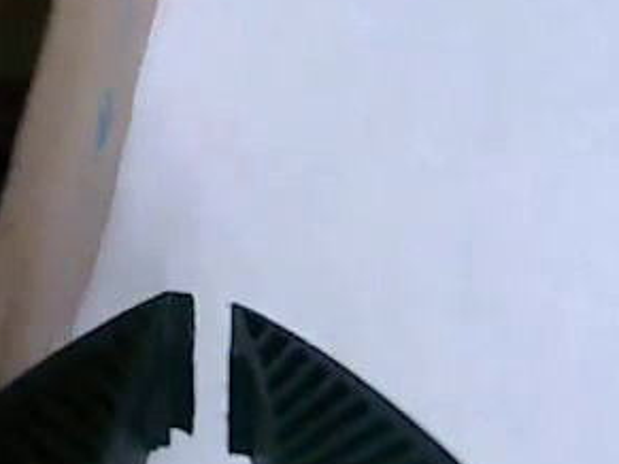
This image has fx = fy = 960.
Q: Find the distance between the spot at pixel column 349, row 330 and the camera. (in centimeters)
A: The camera is 16.0 cm from the spot at pixel column 349, row 330.
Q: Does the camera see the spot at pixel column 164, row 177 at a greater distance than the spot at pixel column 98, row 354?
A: yes
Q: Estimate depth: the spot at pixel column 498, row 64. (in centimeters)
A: 16.9 cm.
